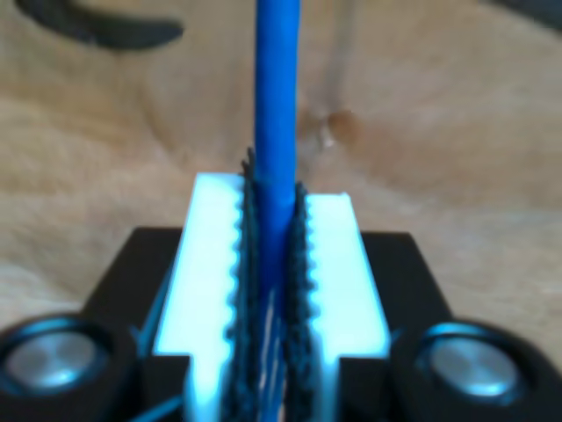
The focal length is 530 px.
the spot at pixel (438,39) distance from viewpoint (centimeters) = 16.9
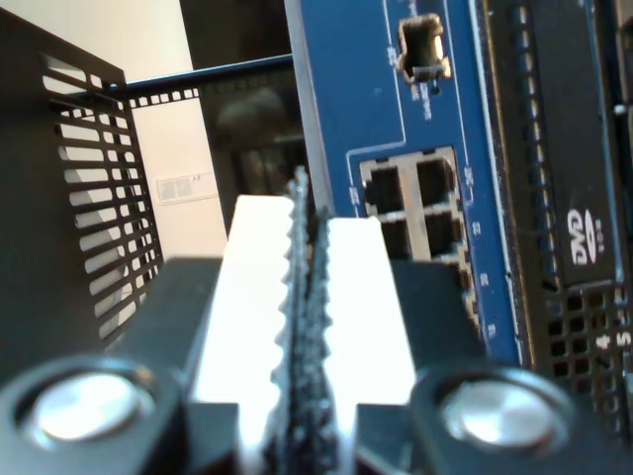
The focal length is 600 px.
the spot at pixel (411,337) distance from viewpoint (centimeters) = 8.1
